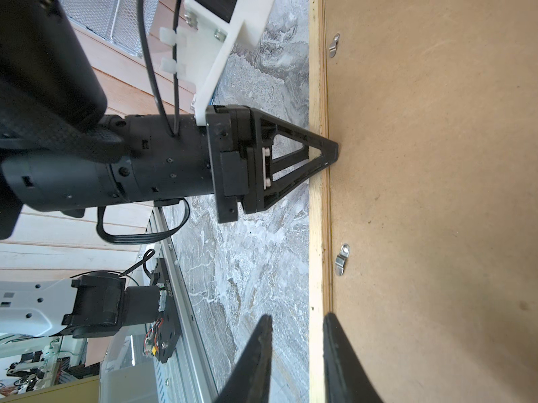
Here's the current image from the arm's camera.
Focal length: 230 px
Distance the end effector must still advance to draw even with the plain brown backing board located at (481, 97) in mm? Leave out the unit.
77
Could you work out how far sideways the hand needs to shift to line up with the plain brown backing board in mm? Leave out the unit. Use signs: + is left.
-108
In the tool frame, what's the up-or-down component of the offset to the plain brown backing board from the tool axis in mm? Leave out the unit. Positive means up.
+78
